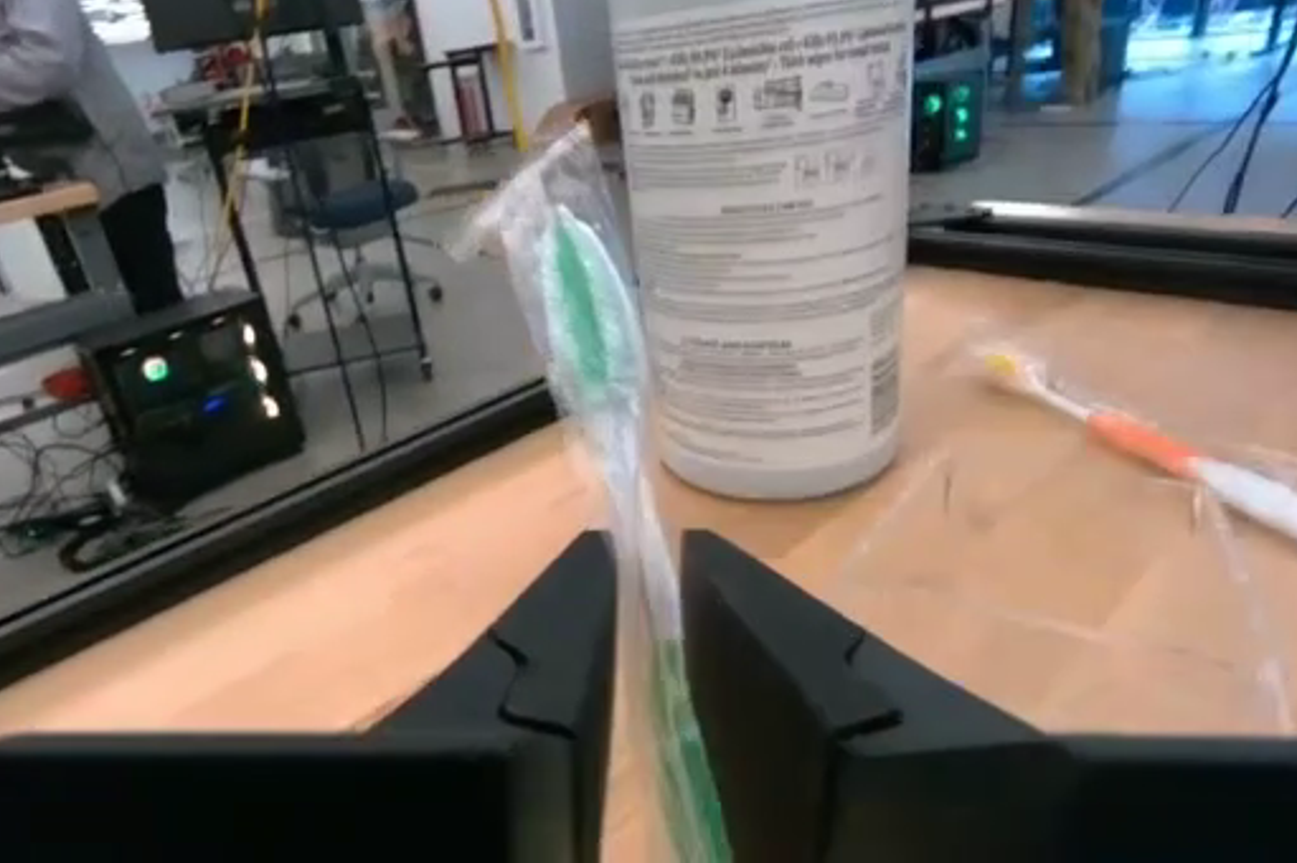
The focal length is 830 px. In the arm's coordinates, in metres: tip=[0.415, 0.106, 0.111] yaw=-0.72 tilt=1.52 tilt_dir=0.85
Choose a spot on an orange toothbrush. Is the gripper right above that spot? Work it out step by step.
Orange toothbrush: at (1168, 453)
Where the gripper would land: (641, 557)
Error right in the picture ≈ 0.213 m
Error up in the picture ≈ 0.189 m
Picture right, in the arm's axes = (cos(yaw), sin(yaw)) = (cos(-0.72), sin(-0.72)) = (0.752, -0.659)
Picture up, in the arm's axes = (-sin(yaw), cos(yaw)) = (0.659, 0.752)
Move = error right × picture right + error up × picture up = 0.213 × (0.752, -0.659) + 0.189 × (0.659, 0.752) = (0.285, 0.002) m
New position = tip + move = (0.415, 0.106) + (0.285, 0.002) = (0.700, 0.108) m
Length of the move = √(0.285² + 0.002²) = 0.285 m
Lined up (within 0.02 m)? 0.285 ≥ 0.02, so no
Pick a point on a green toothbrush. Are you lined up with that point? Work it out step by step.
Green toothbrush: at (585, 293)
Where the gripper would land: (641, 557)
Error right in the picture ≈ -0.004 m
Error up in the picture ≈ 0.018 m
Picture right, in the arm's axes = (cos(yaw), sin(yaw)) = (cos(-0.72), sin(-0.72)) = (0.752, -0.659)
Picture up, in the arm's axes = (-sin(yaw), cos(yaw)) = (0.659, 0.752)
Move = error right × picture right + error up × picture up = -0.004 × (0.752, -0.659) + 0.018 × (0.659, 0.752) = (0.009, 0.016) m
New position = tip + move = (0.415, 0.106) + (0.009, 0.016) = (0.424, 0.122) m
Length of the move = √(0.009² + 0.016²) = 0.018 m
Lined up (within 0.02 m)? 0.018 < 0.02, so yes
